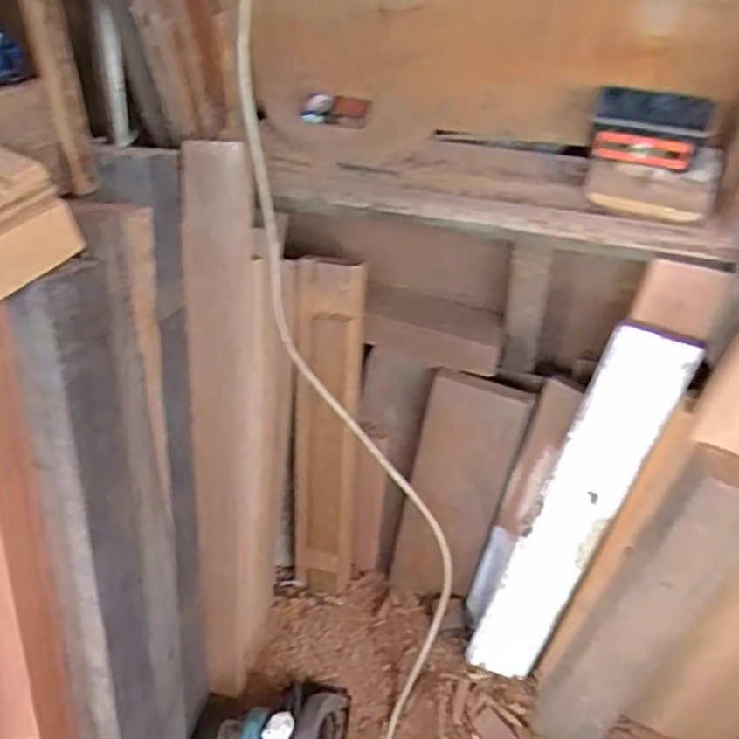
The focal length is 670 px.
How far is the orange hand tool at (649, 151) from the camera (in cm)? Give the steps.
Edges: (591, 141), (693, 158)
Physical size across the line of sight ≈ 13.5 cm
Size in the image = √((693 − 591)² + (158 − 141)²) = 103 px
Depth = focal length × physical size ÷ size in the image = 670 × 13.5 ÷ 103 = 87.8 cm
